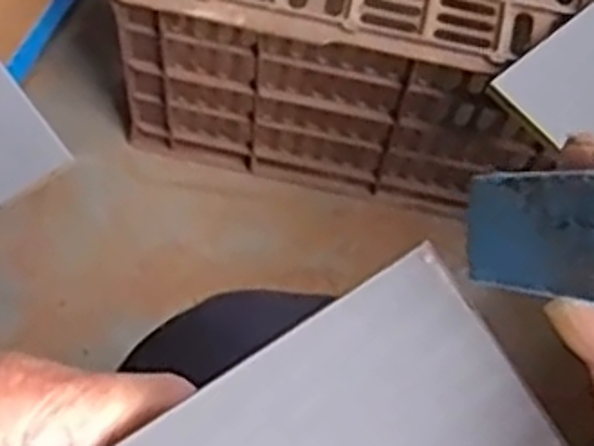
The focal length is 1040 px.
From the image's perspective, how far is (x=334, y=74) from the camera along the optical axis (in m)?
0.78

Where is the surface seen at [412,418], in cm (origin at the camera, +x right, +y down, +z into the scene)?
(2.8, 4.7, 25.7)

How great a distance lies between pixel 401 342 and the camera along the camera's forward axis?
254mm

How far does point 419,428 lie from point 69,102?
729 mm

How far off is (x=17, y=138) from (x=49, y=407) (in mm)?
504

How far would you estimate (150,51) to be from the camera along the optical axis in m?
0.79

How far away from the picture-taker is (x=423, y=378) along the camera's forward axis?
255 mm

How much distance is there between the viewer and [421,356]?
25.4 centimetres

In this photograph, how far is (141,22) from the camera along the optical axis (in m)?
0.75

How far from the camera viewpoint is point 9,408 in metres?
0.26

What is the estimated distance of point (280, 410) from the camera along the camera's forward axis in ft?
0.86

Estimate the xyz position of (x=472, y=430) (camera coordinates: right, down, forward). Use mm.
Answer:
(42, 49, 254)

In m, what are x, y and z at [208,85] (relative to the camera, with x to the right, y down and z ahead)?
(-0.070, -0.109, 0.818)

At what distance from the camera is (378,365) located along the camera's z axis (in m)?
0.26
